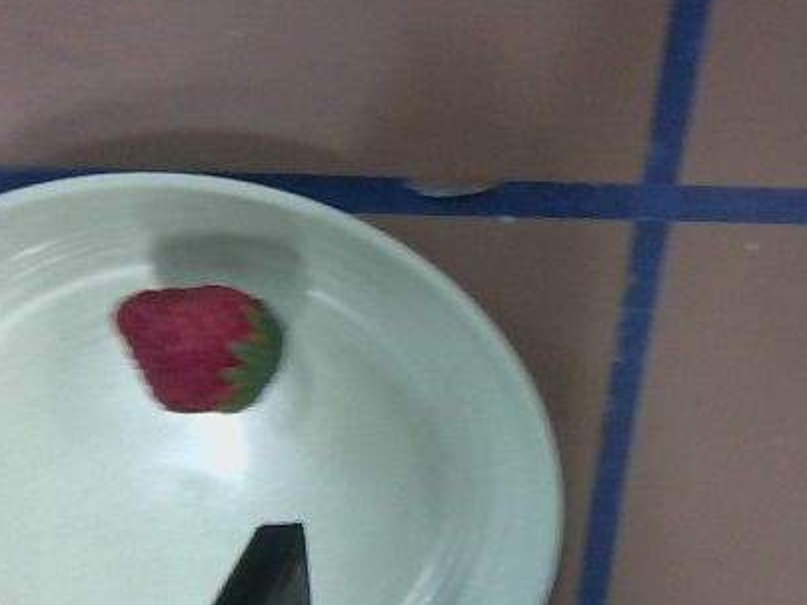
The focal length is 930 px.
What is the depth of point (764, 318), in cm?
25.9
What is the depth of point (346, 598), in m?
0.27
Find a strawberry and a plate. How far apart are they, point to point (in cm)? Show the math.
Strawberry: at (204, 342), depth ≈ 21.3 cm
Plate: at (56, 520), depth ≈ 25.2 cm
Gap across the image ≈ 7.2 cm
Depth gap = 25.2 − 21.3 = 3.9 cm
Straight-line distance = √(gap across the image² + depth gap²) = √(7.2² + 3.9²) = 8.2 cm
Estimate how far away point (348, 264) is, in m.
0.22
